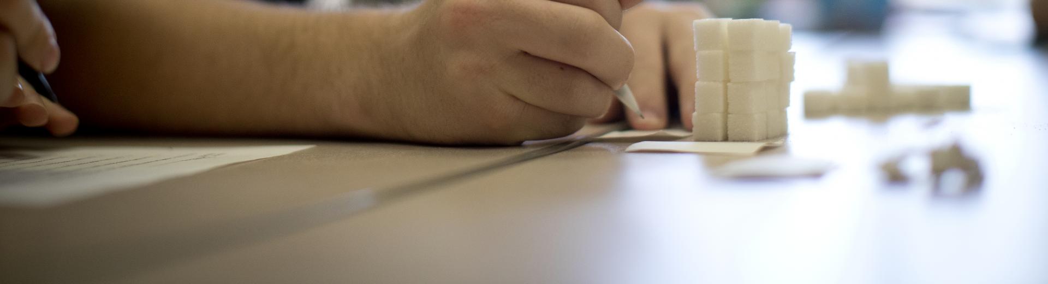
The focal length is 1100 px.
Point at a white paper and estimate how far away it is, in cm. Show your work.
Position in the image: (700, 147)
Edges: (627, 148), (773, 146)
Apparent size = sqrt((773 - 627)^2 + (148 - 146)^2) = 146 px
Physical size ≈ 6.5 cm
Distance from the camera = focal length * physical size / apparent size = 1100 * 6.5 / 146 = 49.0 cm
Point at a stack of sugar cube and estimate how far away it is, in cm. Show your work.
Position in the image: (883, 93)
Edges: (806, 93), (969, 95)
Apparent size = sqrt((969 - 806)^2 + (95 - 93)^2) = 163 px
Physical size ≈ 9.9 cm
Distance from the camera = focal length * physical size / apparent size = 1100 * 9.9 / 163 = 66.8 cm
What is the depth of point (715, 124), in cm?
52.0
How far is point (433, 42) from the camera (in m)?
0.522
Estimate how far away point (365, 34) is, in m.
0.580
